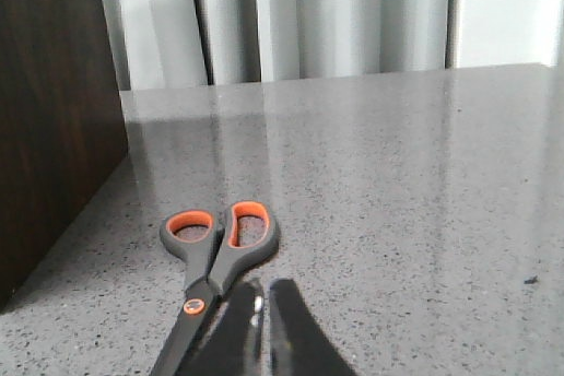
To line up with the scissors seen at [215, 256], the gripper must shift left.
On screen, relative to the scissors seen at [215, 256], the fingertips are lower.
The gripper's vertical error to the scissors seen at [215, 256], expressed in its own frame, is 4 inches down.
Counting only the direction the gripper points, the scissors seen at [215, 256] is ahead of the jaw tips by 8 inches.
